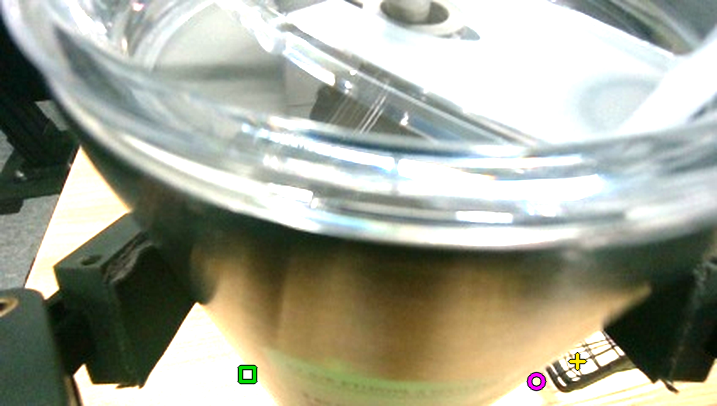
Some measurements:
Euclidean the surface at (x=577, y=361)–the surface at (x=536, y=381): 23 millimeters
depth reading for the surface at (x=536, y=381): 166 millimeters
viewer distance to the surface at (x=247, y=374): 169 millimeters
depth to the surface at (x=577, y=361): 170 millimeters
